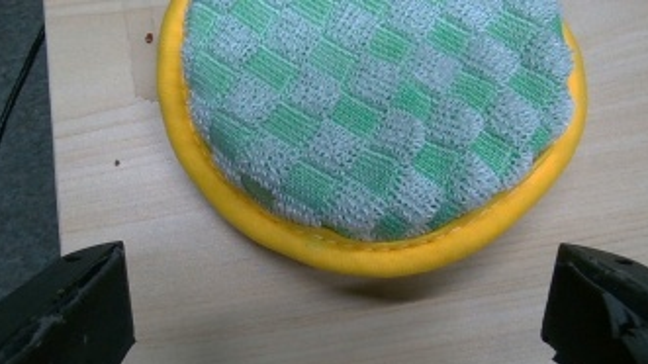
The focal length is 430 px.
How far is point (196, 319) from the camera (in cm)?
12.3
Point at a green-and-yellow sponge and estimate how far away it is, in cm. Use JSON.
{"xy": [378, 118], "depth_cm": 10.5}
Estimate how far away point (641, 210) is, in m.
0.131
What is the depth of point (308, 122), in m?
0.104
